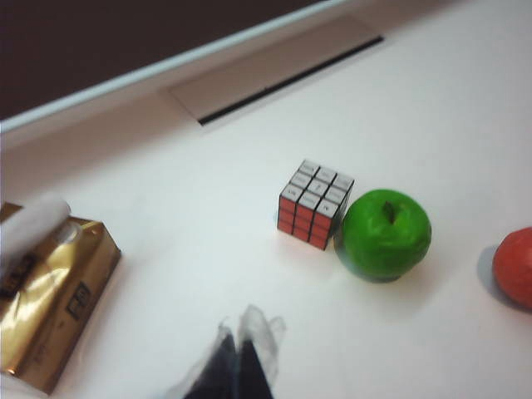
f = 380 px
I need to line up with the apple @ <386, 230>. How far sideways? 4.2 in right
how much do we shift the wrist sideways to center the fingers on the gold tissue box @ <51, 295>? 6.5 in left
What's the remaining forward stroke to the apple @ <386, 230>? Around 8.4 in
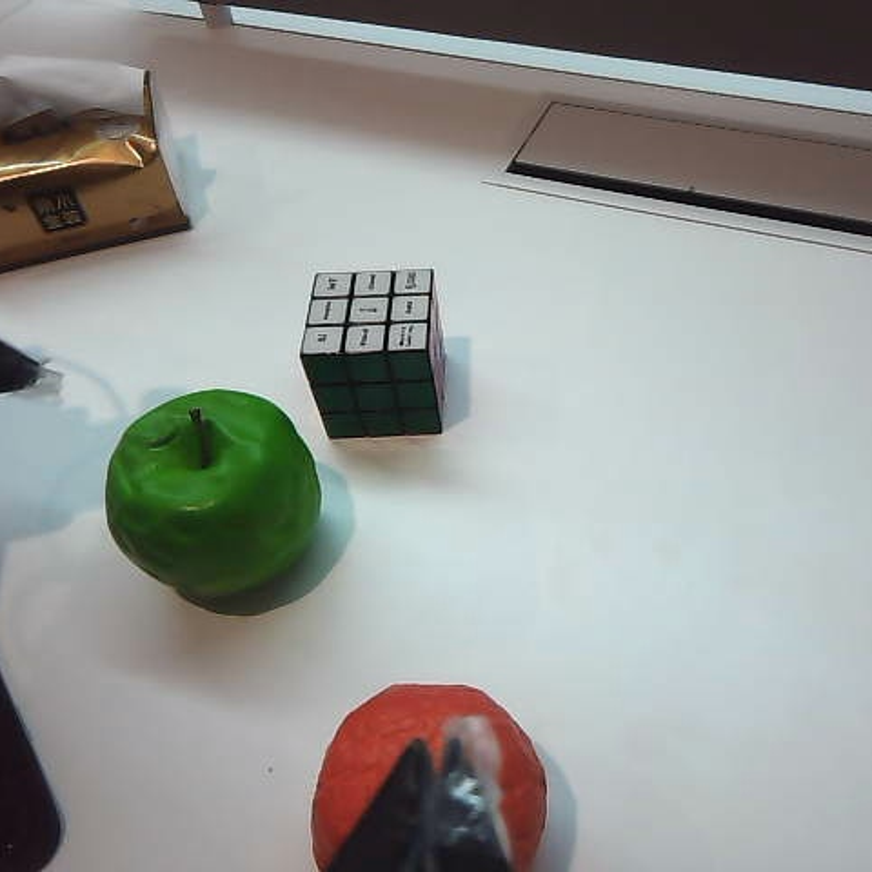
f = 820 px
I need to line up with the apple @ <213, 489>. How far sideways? 4.1 in left
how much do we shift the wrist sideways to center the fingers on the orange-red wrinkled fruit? 1.0 in left
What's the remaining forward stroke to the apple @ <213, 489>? Around 7.1 in
